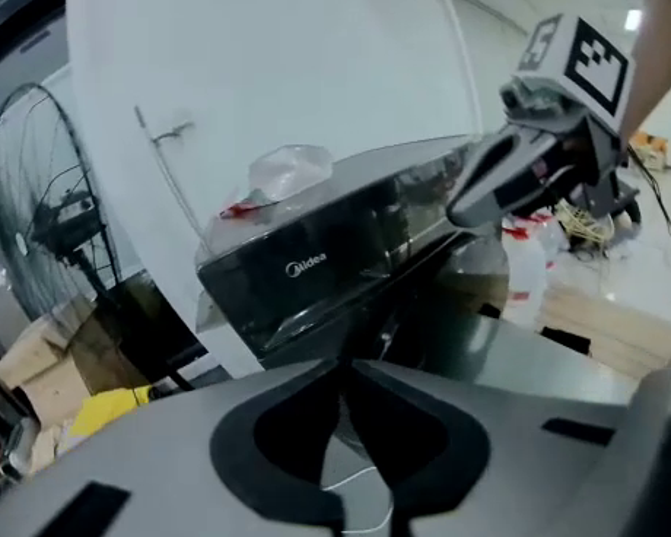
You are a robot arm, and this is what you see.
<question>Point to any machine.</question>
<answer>320,273</answer>
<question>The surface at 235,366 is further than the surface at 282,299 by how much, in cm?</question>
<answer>approx. 78.3 centimetres</answer>
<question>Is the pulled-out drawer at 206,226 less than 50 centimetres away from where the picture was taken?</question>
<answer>I can't see the pulled-out drawer here.</answer>
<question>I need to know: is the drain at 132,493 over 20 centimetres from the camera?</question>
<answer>No drain in view, so I can't say.</answer>
